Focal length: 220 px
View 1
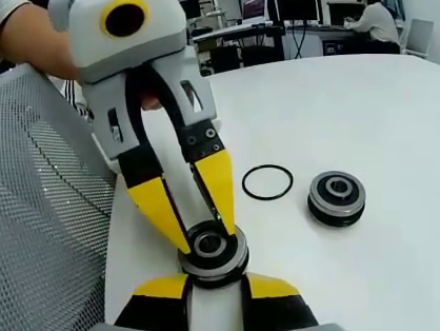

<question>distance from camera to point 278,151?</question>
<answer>22.1 cm</answer>
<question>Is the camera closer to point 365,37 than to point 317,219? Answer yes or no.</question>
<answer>no</answer>
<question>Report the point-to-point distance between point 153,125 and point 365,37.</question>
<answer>206.5 cm</answer>
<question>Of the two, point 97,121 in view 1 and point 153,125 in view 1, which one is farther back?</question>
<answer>point 153,125 in view 1</answer>
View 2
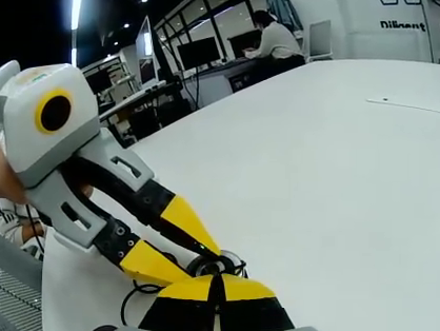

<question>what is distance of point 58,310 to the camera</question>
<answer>14.1 cm</answer>
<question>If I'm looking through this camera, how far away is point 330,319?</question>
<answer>9.4 cm</answer>
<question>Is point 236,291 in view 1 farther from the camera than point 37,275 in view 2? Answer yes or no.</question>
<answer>no</answer>
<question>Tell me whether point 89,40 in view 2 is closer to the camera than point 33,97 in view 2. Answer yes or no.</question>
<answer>no</answer>
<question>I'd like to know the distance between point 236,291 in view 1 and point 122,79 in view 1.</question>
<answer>15.3 cm</answer>
